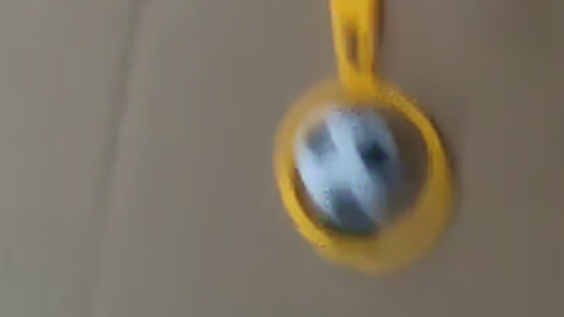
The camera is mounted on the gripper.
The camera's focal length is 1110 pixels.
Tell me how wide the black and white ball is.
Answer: Roughly 1.3 in.
